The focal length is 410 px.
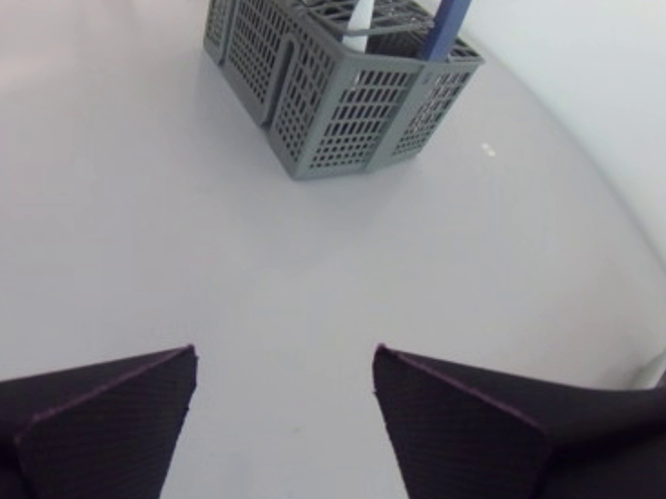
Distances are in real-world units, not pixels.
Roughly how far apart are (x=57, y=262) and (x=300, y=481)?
0.634ft

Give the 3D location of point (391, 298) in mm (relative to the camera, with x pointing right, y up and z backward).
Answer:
(41, -34, -284)

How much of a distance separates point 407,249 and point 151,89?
25.8cm

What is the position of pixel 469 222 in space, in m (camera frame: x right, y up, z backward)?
(0.123, 0.024, -0.359)

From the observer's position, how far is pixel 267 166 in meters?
0.313

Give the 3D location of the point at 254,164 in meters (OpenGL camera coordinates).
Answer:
(-0.059, 0.066, -0.309)

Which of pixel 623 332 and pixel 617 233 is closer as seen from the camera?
pixel 623 332

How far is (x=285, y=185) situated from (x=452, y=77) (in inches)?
6.06

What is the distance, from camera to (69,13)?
354 mm

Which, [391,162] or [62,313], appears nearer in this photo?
[62,313]

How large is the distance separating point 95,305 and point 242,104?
0.218m

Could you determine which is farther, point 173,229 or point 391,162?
point 391,162

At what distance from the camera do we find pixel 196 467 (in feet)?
0.603

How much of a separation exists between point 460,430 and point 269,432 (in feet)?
0.544

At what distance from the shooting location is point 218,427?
199 mm

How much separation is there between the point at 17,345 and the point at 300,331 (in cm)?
17.1

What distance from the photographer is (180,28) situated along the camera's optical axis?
0.389 metres

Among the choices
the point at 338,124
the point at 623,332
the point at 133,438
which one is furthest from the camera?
the point at 623,332

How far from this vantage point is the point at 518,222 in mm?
389

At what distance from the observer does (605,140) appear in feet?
1.798

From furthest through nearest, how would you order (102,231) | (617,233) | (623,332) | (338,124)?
(617,233), (623,332), (338,124), (102,231)

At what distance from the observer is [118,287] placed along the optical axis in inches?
8.69

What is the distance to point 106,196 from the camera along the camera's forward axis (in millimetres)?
249
